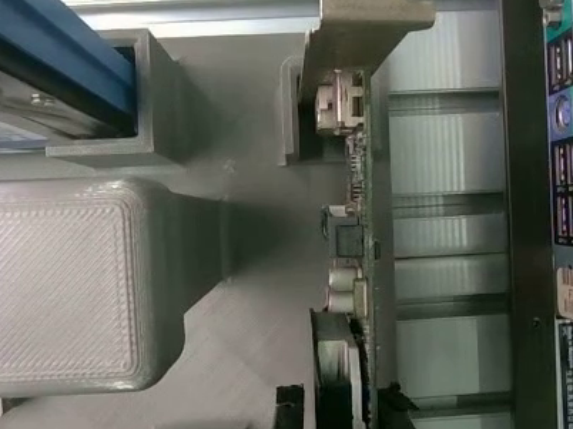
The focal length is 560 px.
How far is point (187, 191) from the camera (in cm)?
21.1
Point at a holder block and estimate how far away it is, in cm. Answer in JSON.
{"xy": [46, 284], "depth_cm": 7.1}
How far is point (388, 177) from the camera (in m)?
0.22
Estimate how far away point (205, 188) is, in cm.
21.1
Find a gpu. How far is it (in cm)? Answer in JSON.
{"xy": [344, 295], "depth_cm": 14.5}
